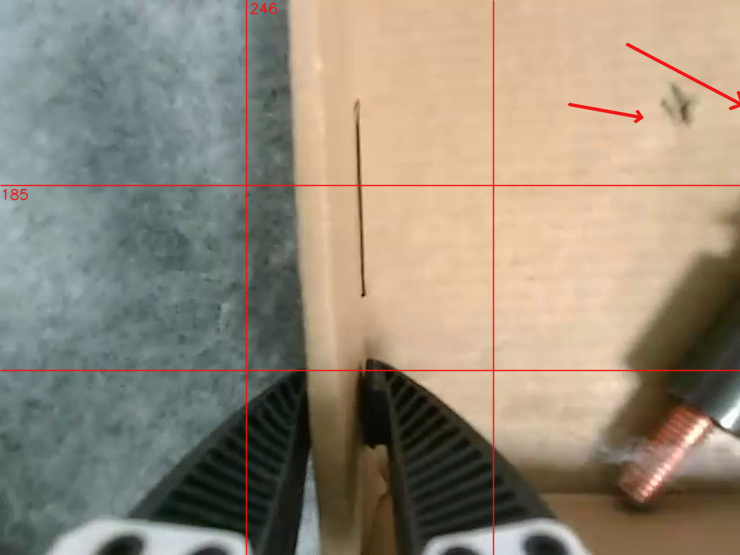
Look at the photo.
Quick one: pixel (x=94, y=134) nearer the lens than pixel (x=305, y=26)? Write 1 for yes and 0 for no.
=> 0
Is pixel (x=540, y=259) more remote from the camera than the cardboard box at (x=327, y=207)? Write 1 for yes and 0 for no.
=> 1
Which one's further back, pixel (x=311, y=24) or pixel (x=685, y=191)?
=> Pixel (x=685, y=191) is farther.
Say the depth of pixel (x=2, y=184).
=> That's 142 millimetres.
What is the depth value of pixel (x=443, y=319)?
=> 130 millimetres or so.
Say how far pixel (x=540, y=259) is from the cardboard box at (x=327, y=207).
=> It's about 59 millimetres.
